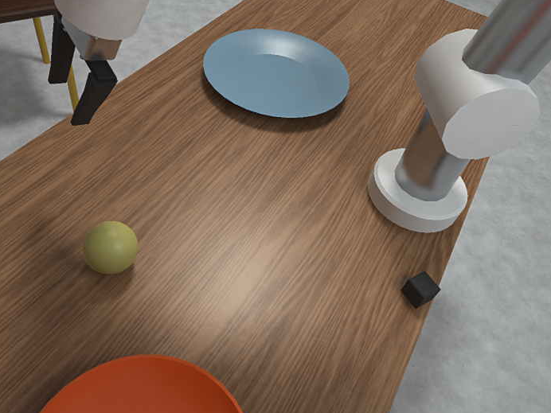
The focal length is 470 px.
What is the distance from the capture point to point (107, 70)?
41.8cm

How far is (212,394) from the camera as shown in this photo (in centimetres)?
42.2

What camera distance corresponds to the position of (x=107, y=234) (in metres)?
0.476

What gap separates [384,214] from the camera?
2.037 feet

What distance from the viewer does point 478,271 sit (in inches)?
64.15

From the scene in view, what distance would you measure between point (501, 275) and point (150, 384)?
4.912 feet

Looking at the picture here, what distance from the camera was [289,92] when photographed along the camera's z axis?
757mm

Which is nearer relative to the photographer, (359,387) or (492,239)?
(359,387)

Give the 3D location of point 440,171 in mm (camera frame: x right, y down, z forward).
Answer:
(196, -42, 565)

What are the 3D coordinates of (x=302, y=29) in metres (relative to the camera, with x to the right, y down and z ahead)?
(0.051, -0.337, 0.894)

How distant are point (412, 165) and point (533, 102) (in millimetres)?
153

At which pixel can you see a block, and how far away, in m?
[420,290], 0.530 m

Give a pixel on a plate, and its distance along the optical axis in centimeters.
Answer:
(276, 73), 78.5 centimeters

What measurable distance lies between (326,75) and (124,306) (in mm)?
507

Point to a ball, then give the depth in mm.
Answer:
(110, 247), 472 mm

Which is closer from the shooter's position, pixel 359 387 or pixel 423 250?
pixel 359 387

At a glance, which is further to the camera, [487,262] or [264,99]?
[487,262]

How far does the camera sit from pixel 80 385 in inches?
15.90

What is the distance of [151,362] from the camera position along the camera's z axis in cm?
42.5

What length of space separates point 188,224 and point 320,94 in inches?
13.08
